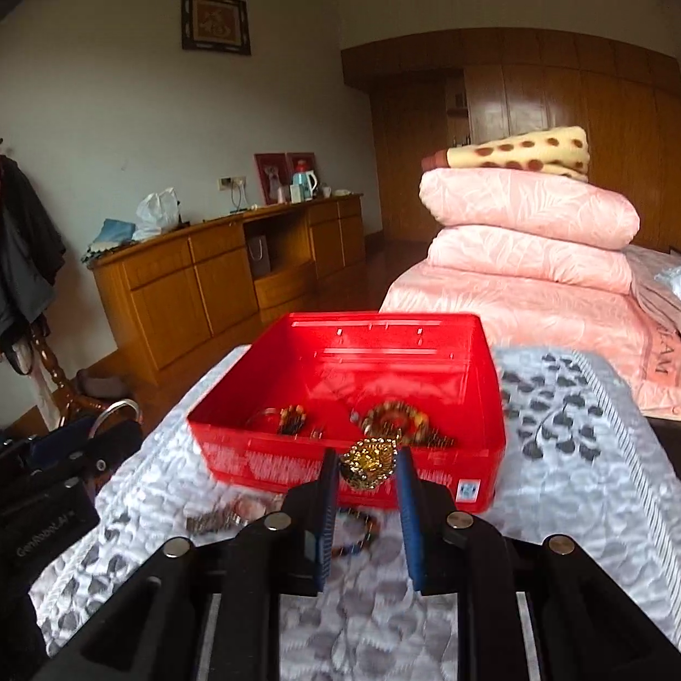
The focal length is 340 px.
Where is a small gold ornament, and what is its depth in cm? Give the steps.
Position in the image: (367, 464)
Opposite edges: (369, 437), (369, 489)
Size in pixels = 489 - 437 = 52 px
Physical size ≈ 2.1 cm
Depth = focal length * physical size / size in pixels = 340 * 2.1 / 52 = 13.7 cm
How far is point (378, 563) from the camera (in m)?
0.203
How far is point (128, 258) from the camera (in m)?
1.154
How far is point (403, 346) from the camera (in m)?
0.421
